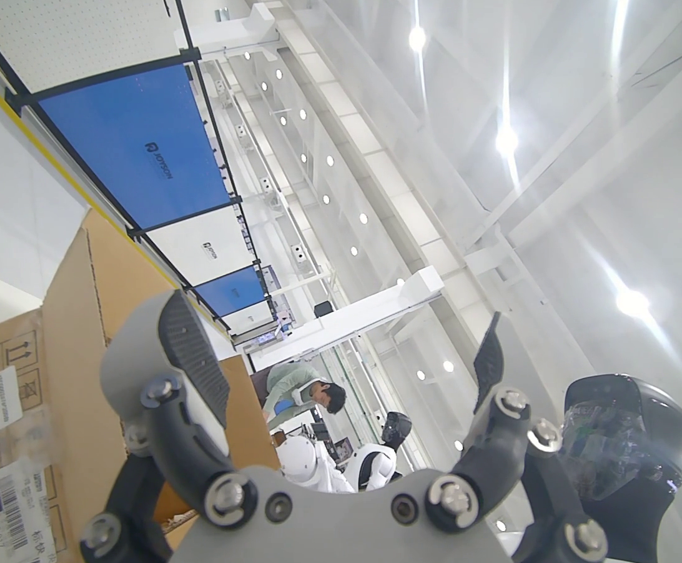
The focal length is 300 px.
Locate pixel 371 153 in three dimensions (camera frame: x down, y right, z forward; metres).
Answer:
(-2.899, 0.704, 6.898)

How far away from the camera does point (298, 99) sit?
8497 millimetres

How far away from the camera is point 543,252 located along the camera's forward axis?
4.788 meters

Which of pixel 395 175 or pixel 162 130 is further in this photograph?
pixel 395 175

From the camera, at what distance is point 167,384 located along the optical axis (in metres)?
0.075

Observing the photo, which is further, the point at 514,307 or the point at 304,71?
the point at 304,71

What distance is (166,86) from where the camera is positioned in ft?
6.864

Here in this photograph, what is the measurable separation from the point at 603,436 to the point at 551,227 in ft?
16.957

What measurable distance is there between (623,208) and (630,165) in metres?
0.532

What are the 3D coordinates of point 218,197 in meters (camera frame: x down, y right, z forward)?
(-0.871, -1.262, 3.097)

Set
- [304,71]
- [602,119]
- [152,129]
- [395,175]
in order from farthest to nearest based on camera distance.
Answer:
1. [304,71]
2. [395,175]
3. [602,119]
4. [152,129]

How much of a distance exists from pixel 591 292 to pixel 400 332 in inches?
171.60

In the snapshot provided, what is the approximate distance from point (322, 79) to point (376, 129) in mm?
2043

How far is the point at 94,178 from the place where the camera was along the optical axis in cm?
239.0

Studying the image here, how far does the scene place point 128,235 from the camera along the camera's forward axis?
298.5 centimetres

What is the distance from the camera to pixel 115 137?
2.218 meters

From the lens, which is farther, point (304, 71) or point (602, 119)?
point (304, 71)

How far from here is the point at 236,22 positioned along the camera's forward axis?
7.669 m

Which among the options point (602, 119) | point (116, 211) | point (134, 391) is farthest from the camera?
point (602, 119)

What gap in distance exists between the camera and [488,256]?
18.541ft

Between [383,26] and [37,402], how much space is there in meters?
7.575

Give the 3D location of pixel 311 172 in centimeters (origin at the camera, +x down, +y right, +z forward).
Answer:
(-320.7, -86.5, 896.8)

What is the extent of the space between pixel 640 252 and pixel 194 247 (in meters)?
5.620
